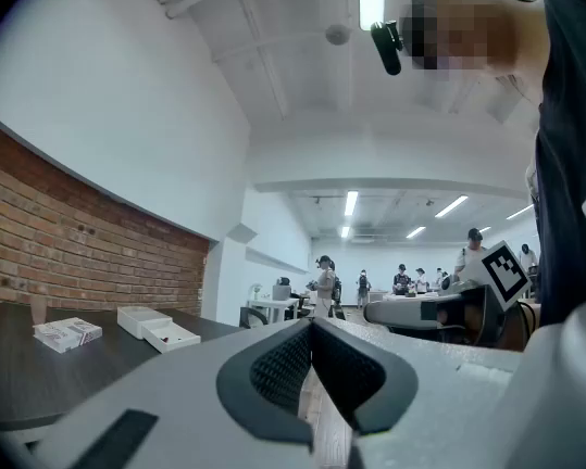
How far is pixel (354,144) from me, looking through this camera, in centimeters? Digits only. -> 174.7
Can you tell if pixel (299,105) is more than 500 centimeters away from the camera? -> no
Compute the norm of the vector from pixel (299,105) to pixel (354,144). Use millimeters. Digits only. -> 1068
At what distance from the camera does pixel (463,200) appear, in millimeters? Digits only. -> 2871
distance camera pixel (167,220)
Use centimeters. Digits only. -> 111.6
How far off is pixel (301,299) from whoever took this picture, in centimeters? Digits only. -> 364.5
